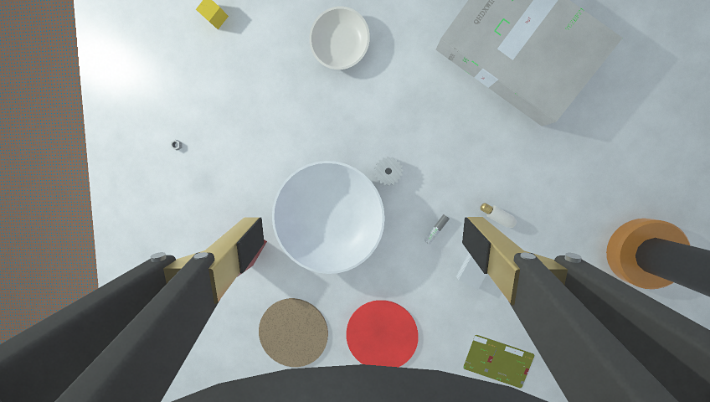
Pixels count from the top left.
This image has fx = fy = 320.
Give the horizontal offset in the image from the fingertips to the bowl at 339,38. No need to be exact. -> Left: 0.03m
What's the left-right and up-down distance between where the gripper is pointing and the coaster at 382,334? No need to be exact. -> Right: 0.03m and down: 0.26m
In which lateral direction, left or right, does the plug at 499,215 sit relative to the gripper? -> Right
Does the TCP fall short of the spot at 329,343 after 0.6m along its heading? Return a boolean. -> False
The gear at 393,168 closer than 0.15m to the fingertips? Return a boolean. -> False
How should the TCP move, along its own three axes, to reach the block at 470,273? No need to be exact. -> Right: 0.15m, down: 0.16m and forward: 0.24m
What's the range from the camera to the plug at 499,215? No need to be exact. -> Around 0.41m
